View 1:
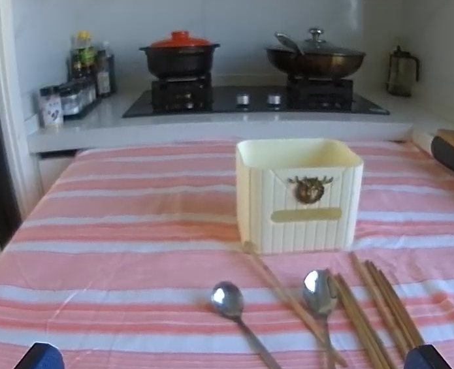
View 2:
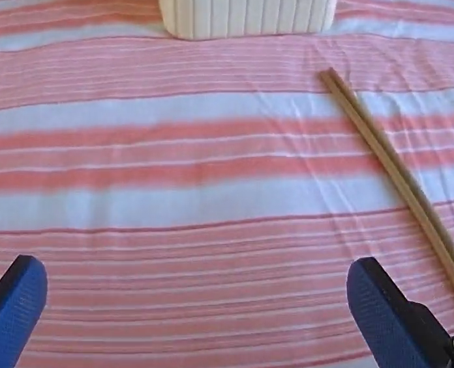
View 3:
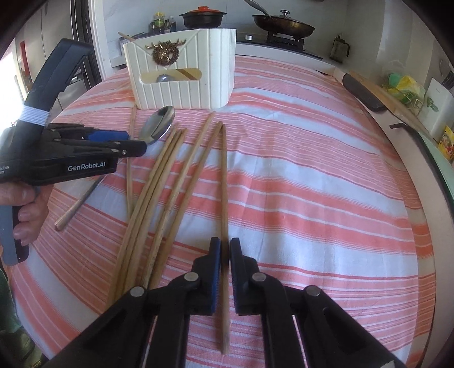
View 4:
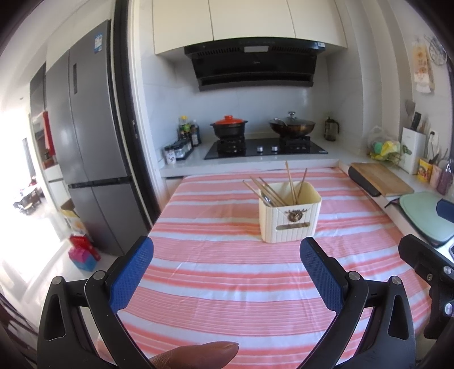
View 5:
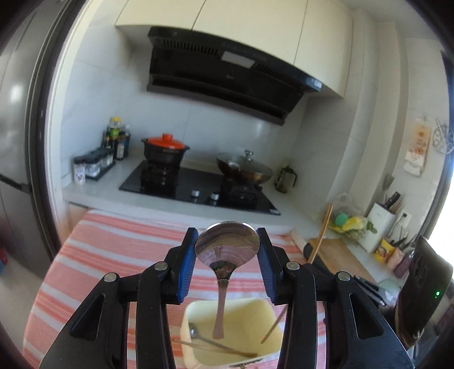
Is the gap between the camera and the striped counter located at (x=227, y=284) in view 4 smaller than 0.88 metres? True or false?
true
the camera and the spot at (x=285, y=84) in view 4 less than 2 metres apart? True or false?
true
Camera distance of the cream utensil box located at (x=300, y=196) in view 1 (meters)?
about 0.51 metres
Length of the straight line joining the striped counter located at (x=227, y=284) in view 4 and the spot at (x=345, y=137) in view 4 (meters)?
about 1.25 metres
